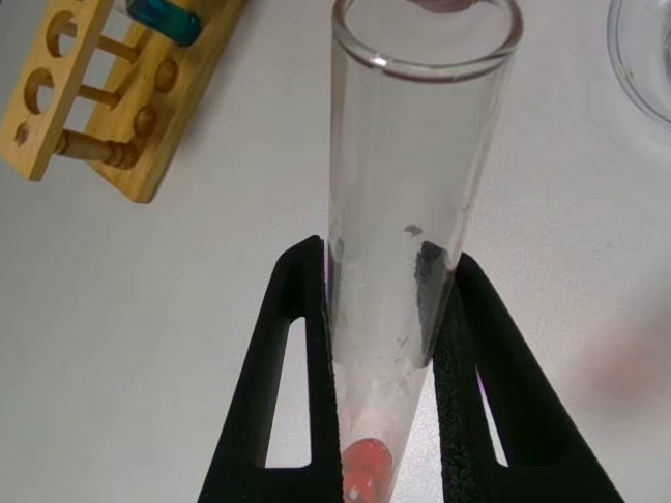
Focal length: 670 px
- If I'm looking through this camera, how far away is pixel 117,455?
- around 0.414 metres
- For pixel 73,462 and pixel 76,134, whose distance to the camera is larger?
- pixel 73,462
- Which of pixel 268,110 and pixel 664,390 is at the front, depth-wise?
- pixel 664,390
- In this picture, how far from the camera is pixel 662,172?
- around 0.270 metres
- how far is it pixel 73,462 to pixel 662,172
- around 0.389 metres
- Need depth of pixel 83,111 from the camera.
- around 0.446 metres
